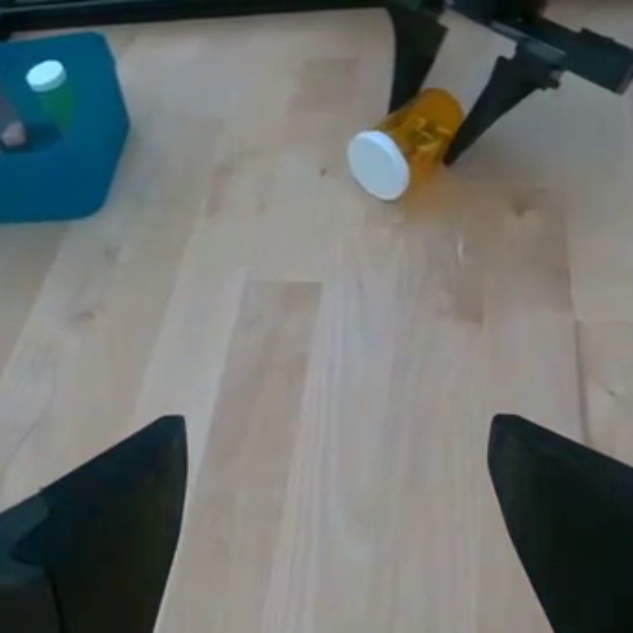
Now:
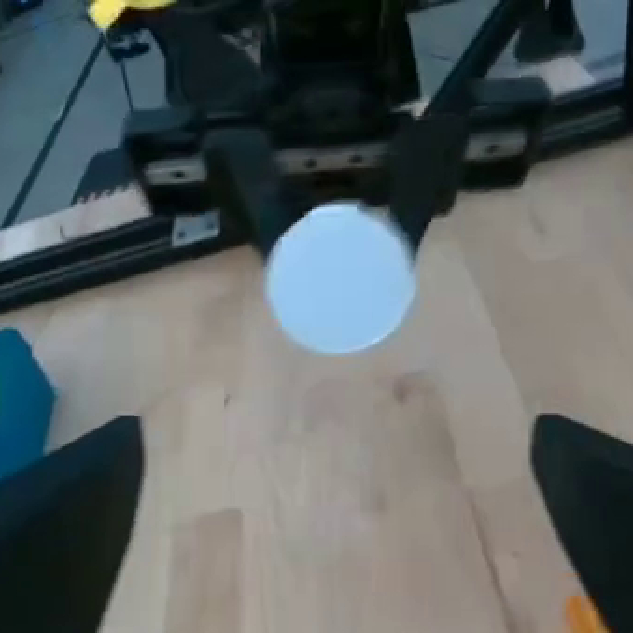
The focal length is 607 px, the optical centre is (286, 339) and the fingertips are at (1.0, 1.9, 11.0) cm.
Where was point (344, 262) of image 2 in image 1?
out of view
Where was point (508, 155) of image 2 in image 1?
out of view
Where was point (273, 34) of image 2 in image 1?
out of view
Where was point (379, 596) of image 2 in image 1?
[456, 398]
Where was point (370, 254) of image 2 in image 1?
out of view
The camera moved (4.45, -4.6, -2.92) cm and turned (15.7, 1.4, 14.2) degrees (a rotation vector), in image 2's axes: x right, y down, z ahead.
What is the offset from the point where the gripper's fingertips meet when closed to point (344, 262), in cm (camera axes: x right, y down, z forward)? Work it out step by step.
Match in image 1: out of view, so can't triangulate
Estimated depth ≈ 18.2 cm
Right of the camera = (x - centre x) * depth / focal length = (344 - 286) * 18.2 / 607 = 1.7 cm
Down from the camera = (y - centre y) * depth / focal length = (262 - 339) * 18.2 / 607 = -2.3 cm
From the fingertips = (right, down, depth) - fingertips = (1.7, -2.3, 18.2) - (1.0, 1.9, 11.0) = (0.7, -4.2, 7.2) cm
Would closing now pinch that exact spot? no
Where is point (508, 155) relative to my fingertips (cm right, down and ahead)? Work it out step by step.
Match in image 1: out of view, so can't triangulate
Estimated depth ≈ 26.3 cm
Right of the camera = (x - centre x) * depth / focal length = (508 - 286) * 26.3 / 607 = 9.6 cm
Down from the camera = (y - centre y) * depth / focal length = (155 - 339) * 26.3 / 607 = -8.0 cm
From the fingertips = (right, down, depth) - fingertips = (9.6, -8.0, 26.3) - (1.0, 1.9, 11.0) = (8.6, -9.9, 15.3) cm
Would closing now pinch that exact spot? no
